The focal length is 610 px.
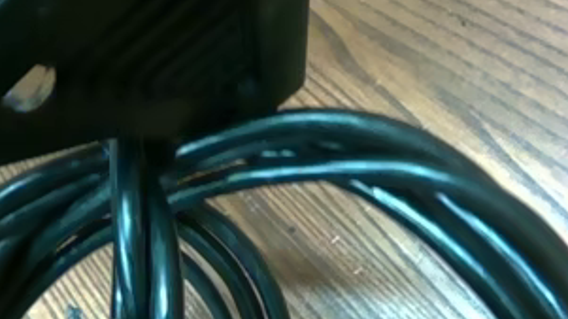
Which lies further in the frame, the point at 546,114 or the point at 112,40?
the point at 546,114

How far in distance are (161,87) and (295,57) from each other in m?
0.027

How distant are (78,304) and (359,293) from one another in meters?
0.105

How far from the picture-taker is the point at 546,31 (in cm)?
23.4

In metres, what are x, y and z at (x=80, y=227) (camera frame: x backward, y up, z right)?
(-0.121, -0.014, -0.042)

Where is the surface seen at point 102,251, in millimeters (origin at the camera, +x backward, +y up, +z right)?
(-234, -36, -71)

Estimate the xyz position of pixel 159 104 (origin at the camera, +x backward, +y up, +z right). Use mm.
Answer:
(-88, 8, -18)

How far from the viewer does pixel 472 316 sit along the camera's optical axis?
207 millimetres

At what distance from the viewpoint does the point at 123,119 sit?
84 mm

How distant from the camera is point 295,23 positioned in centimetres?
9.3

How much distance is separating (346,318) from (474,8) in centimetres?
12.4

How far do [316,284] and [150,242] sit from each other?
12.6 centimetres

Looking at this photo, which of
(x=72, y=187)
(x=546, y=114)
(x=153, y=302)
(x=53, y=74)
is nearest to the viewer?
(x=53, y=74)

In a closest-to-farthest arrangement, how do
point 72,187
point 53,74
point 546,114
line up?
point 53,74
point 72,187
point 546,114

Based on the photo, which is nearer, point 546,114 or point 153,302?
point 153,302

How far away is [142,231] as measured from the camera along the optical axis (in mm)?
98

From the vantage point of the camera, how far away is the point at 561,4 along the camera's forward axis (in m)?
0.237

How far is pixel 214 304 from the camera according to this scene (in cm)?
18.3

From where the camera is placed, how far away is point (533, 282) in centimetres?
10.5

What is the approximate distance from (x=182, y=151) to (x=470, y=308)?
5.21 inches

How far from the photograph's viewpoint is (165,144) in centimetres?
10.9

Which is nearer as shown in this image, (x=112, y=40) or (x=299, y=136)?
(x=112, y=40)

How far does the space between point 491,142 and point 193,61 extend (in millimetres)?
163
